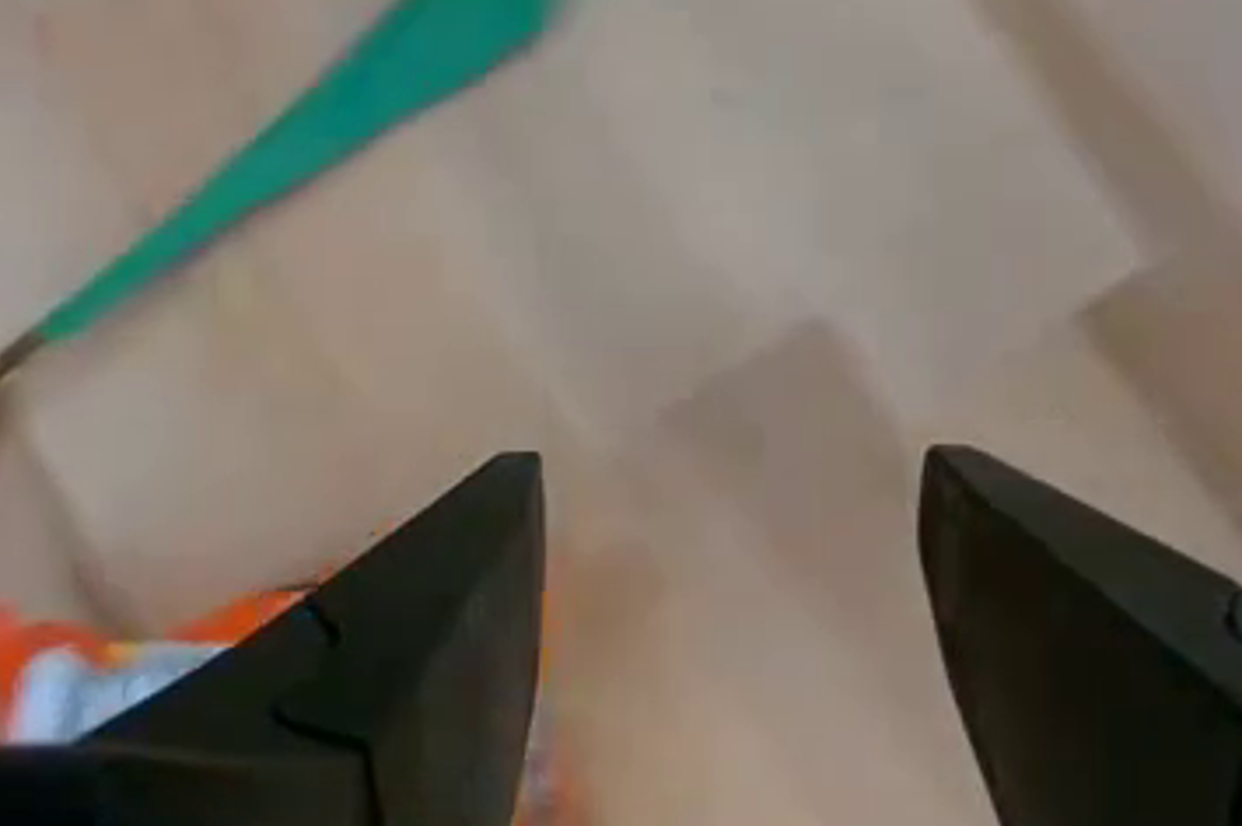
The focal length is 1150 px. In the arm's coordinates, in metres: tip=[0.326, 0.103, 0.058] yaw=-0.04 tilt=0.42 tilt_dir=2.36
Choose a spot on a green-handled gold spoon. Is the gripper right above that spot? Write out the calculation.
Green-handled gold spoon: pixel (313, 131)
Spot straight below the gripper: (861, 411)
Error right in the picture ~ -0.091 m
Error up in the picture ~ 0.043 m
Picture right, in the arm's axes = (cos(yaw), sin(yaw)) = (cos(-0.04), sin(-0.04)) = (0.999, -0.040)
Picture up, in the arm's axes = (-sin(yaw), cos(yaw)) = (0.040, 0.999)
Move = error right * picture right + error up * picture up = -0.091 * (0.999, -0.040) + 0.043 * (0.040, 0.999) = (-0.089, 0.047) m
New position = tip + move = (0.326, 0.103) + (-0.089, 0.047) = (0.237, 0.150) m
Length of the move = sqrt((-0.089)**2 + 0.047**2) = 0.101 m
Lined up (within 0.02 m)? 0.101 >= 0.02, so no
